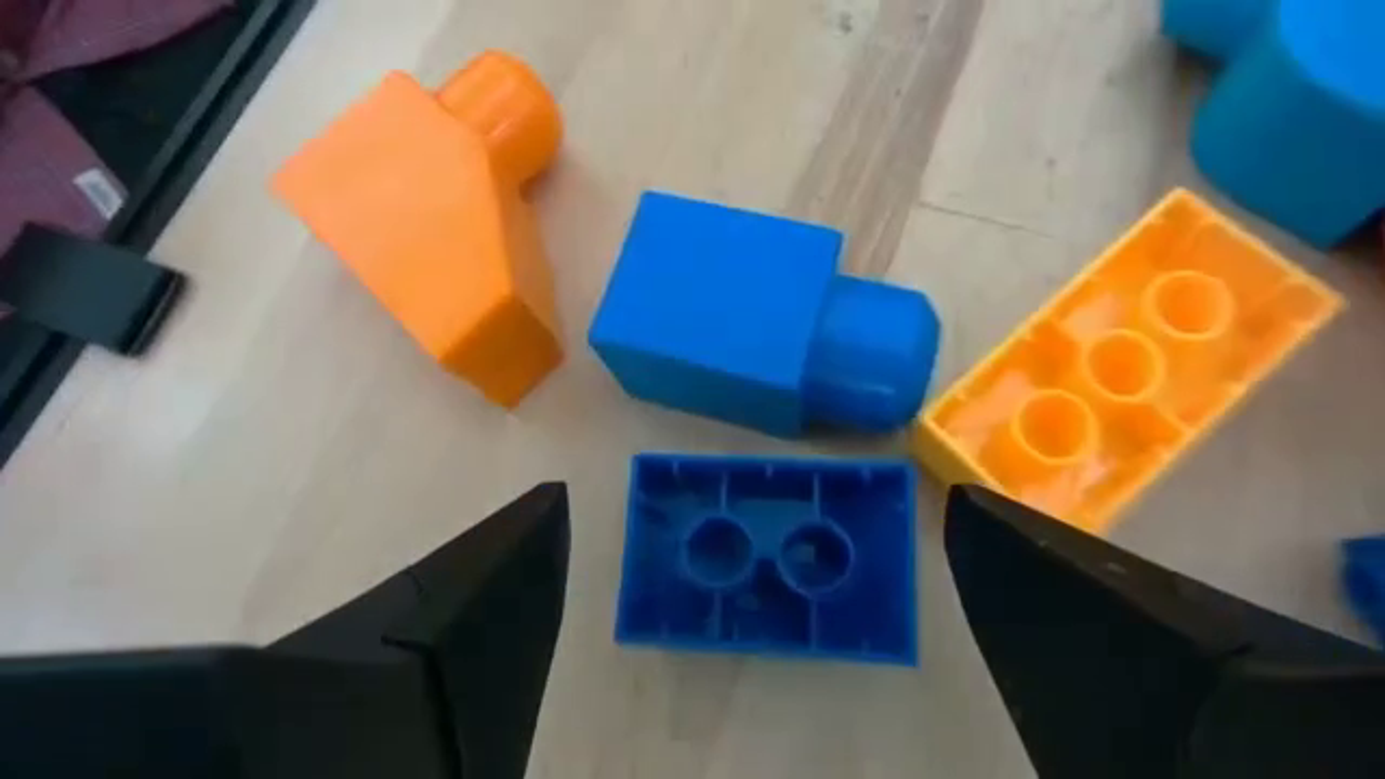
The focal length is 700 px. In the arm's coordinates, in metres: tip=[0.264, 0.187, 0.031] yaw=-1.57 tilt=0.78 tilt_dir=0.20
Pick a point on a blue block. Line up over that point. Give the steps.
Blue block: at (771, 555)
Where the gripper would land: (770, 524)
Gap right in the image ~ 0.000 m
Gap up in the image ~ -0.006 m
Image right, in the arm's axes = (cos(yaw), sin(yaw)) = (cos(-1.57), sin(-1.57)) = (0.001, -1.000)
Image up, in the arm's axes = (-sin(yaw), cos(yaw)) = (1.000, 0.001)
Move = gap right * image right + gap up * image up = 0.000 * (0.001, -1.000) + (-0.006) * (1.000, 0.001) = (-0.006, 0.000) m
Goal = tip + move = (0.264, 0.187) + (-0.006, 0.000) = (0.258, 0.187) m
Length of the move = sqrt((-0.006)**2 + 0.000**2) = 0.006 m
Lined up already (within 0.02 m)? 0.006 < 0.02, so yes
